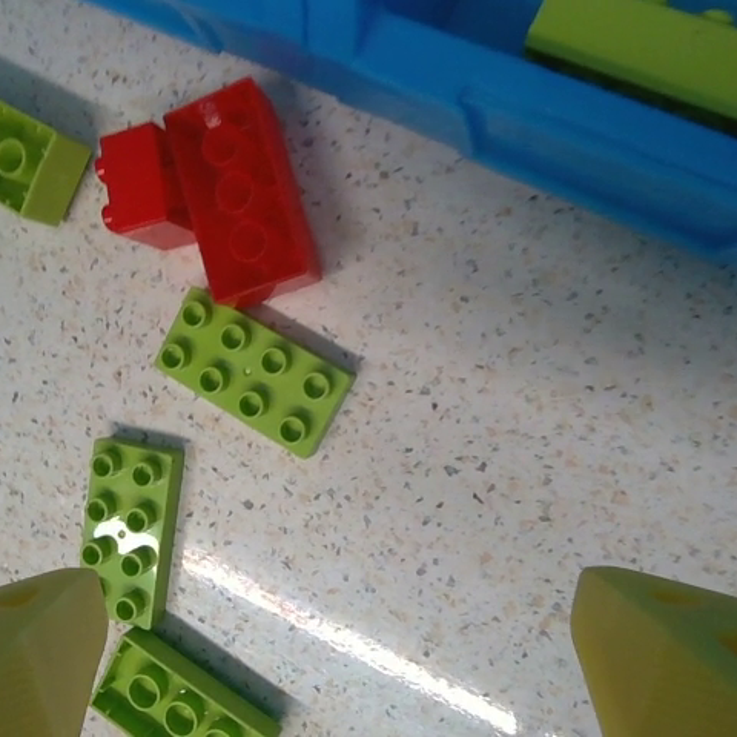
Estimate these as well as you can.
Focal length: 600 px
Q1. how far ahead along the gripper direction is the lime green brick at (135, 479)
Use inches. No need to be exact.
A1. ~4 inches

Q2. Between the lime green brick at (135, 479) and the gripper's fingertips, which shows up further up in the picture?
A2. the lime green brick at (135, 479)

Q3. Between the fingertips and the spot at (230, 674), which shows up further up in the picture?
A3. the fingertips

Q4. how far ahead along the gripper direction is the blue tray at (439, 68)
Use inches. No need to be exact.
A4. ~3 inches

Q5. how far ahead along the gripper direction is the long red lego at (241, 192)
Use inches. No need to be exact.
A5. ~5 inches

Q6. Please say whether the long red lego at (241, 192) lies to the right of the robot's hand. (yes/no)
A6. no

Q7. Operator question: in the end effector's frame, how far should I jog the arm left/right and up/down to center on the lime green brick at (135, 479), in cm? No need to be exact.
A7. 7 centimeters to the left, then 5 centimeters down

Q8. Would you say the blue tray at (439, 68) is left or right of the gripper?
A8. right

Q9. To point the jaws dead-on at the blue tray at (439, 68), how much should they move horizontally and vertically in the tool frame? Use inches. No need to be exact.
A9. 1 inch to the right, then 3 inches up

